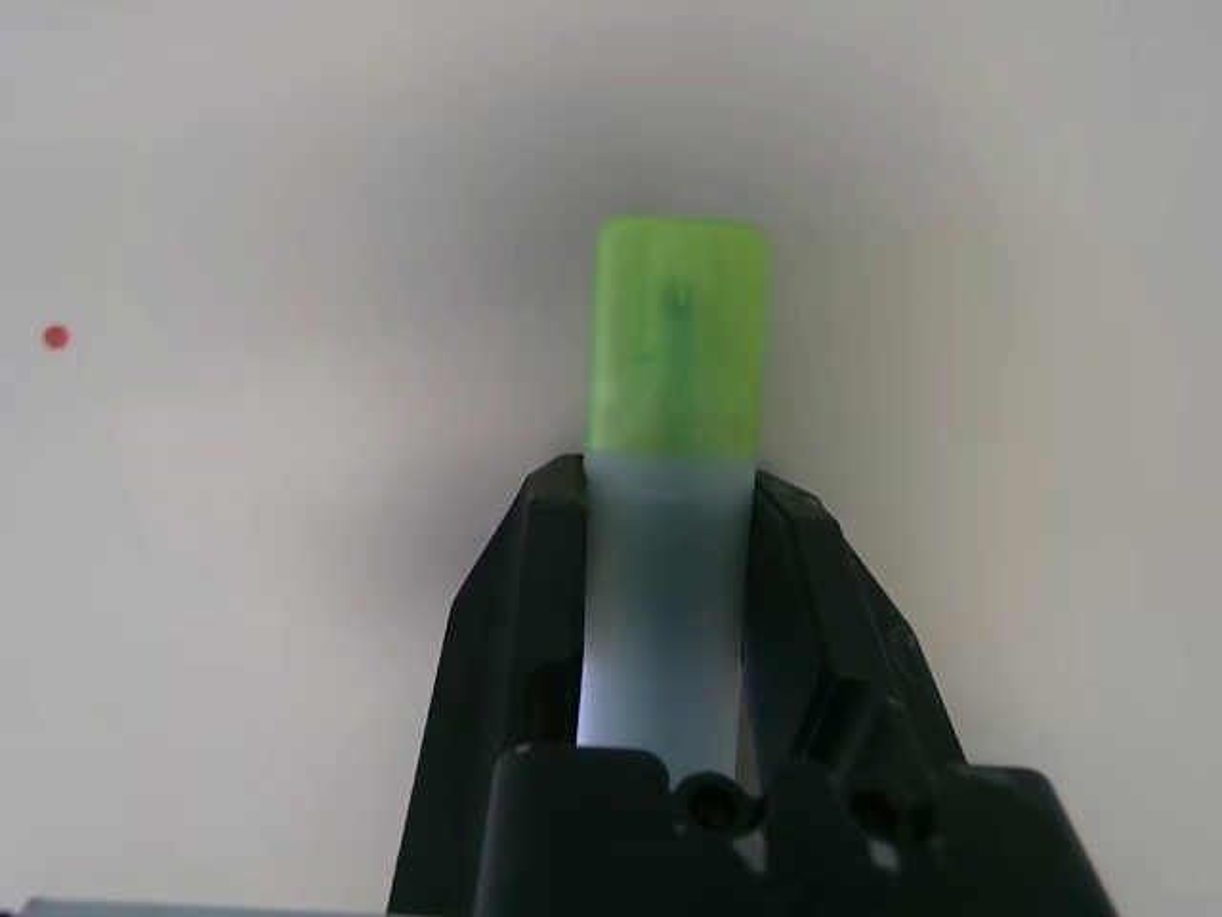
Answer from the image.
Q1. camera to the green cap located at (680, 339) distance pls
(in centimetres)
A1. Around 10.7 centimetres

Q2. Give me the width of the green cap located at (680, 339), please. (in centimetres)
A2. Around 2.5 centimetres

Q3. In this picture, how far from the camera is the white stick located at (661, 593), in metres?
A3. Around 0.109 metres

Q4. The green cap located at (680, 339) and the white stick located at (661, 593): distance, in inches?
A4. Around 1.4 inches

